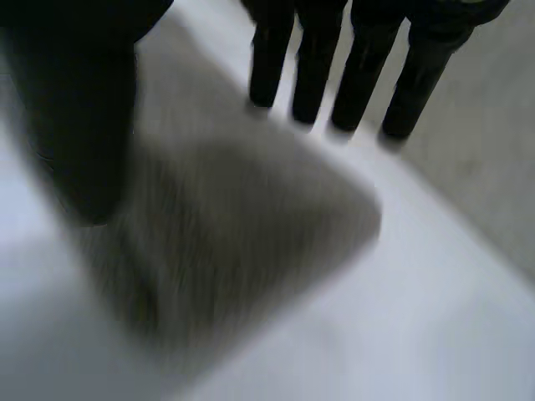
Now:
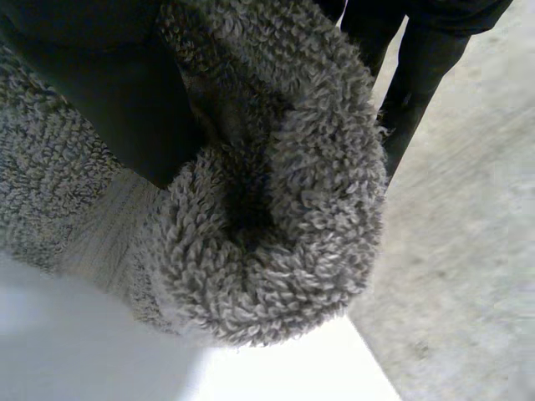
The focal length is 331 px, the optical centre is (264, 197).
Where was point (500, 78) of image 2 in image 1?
out of view
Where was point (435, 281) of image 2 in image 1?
[465, 127]
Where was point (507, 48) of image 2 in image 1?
out of view
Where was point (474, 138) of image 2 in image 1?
out of view
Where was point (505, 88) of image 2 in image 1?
out of view
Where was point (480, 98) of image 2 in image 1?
out of view
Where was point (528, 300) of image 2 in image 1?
out of view
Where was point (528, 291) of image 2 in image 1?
out of view
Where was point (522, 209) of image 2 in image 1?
out of view
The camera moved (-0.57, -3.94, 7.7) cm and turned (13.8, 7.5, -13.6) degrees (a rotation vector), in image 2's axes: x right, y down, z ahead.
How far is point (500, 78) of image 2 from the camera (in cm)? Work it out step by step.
Same point in image 1: out of view, so can't triangulate
Depth ~ 54.9 cm
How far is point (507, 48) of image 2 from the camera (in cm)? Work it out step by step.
Same point in image 1: out of view, so can't triangulate
Depth ~ 55.5 cm
